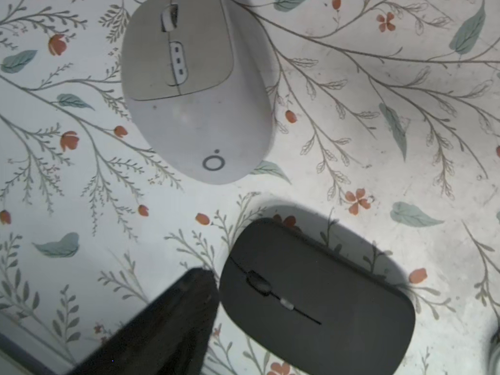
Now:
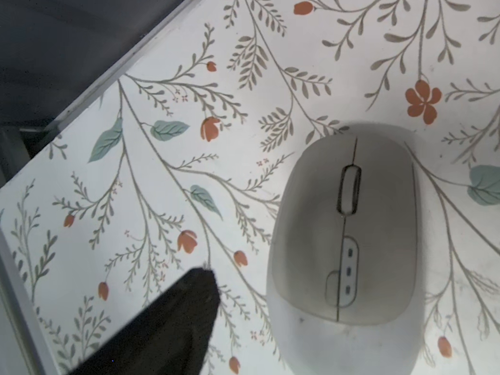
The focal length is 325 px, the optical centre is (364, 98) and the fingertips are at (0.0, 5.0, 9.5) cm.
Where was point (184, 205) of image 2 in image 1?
[56, 115]
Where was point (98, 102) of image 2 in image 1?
out of view
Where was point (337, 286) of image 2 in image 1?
[172, 72]
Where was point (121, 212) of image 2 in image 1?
out of view
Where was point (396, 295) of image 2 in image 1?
[220, 63]
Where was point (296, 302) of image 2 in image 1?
[146, 97]
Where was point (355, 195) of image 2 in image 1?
[174, 19]
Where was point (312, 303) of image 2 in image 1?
[157, 91]
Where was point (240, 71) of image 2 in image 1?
out of view
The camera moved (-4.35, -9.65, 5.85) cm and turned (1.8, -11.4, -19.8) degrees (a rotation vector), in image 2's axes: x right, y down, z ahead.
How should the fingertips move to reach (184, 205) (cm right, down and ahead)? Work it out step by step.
Same point in image 1: (56, 115)
Lens distortion: small
With the camera's turn undone = (56, 115) rotated by (-1.8, 11.4, 19.8) degrees = (169, 42)
Parallax in y = 42 - 205 = -163 px
Pixels from centre = 42 - 98 = -56 px
Depth = (focal length * move down - pixels from centre * move ahead) / parallax = (325 * (-9.65) - (-56) * 5.85) / (-163) = (-3136.25 - (-327.6)) / (-163) = -2808.65 / (-163) = 17.2 cm
Right of the camera: about -9.6 cm
Down from the camera: about 5.3 cm
Offset = (right, down, depth) - fingertips = (-9.6, 5.3, 17.2) - (0.0, 5.0, 9.5) = (-9.6, 0.3, 7.7) cm
Would the fingertips close on that exact spot? no
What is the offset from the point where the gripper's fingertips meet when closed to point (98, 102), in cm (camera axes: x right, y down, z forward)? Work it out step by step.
Same point in image 1: out of view, so can't triangulate
Depth by eye: about 19.4 cm
Right of the camera = (x - centre x) * depth / focal length = (98 - 364) * 19.4 / 325 = -15.9 cm
Down from the camera = (y - centre y) * depth / focal length = (102 - 98) * 19.4 / 325 = 0.2 cm
Offset = (right, down, depth) - fingertips = (-15.9, 0.2, 19.4) - (0.0, 5.0, 9.5) = (-15.9, -4.8, 9.9) cm
Would the fingertips close on that exact spot? no
